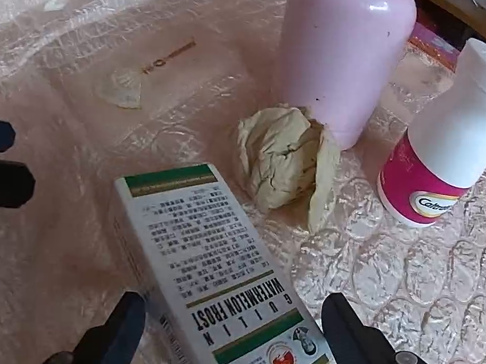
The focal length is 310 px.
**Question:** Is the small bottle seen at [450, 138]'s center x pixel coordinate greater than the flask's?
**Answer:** yes

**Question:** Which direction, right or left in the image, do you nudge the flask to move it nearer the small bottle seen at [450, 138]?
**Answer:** right

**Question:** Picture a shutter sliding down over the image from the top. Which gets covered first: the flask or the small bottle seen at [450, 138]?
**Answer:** the flask

